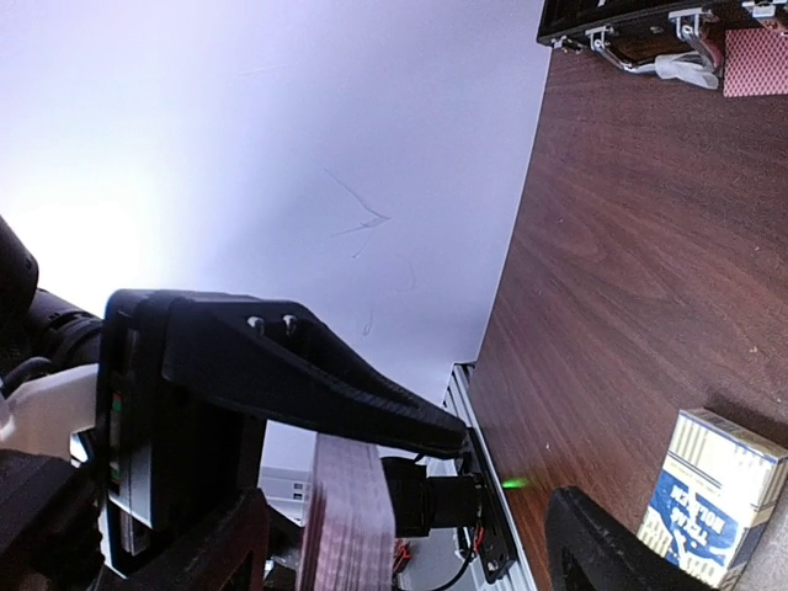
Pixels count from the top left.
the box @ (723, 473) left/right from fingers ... 0.146 m to the right
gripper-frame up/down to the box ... 0.044 m down
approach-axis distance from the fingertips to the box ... 0.032 m
